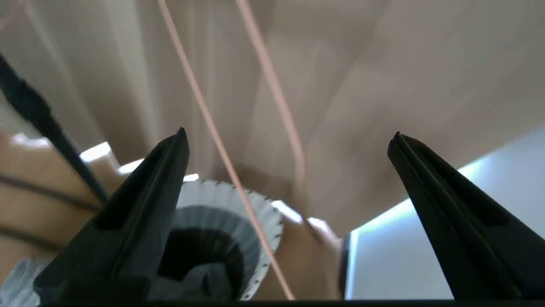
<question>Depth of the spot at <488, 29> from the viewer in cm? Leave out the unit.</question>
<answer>36.5</answer>
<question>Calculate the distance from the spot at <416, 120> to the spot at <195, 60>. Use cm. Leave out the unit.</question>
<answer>43.3</answer>
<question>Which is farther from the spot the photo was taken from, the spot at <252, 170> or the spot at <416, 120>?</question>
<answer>spot at <252, 170></answer>
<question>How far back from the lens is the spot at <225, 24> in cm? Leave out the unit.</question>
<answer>43.5</answer>
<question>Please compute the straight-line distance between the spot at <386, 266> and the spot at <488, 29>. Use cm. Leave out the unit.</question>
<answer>67.1</answer>
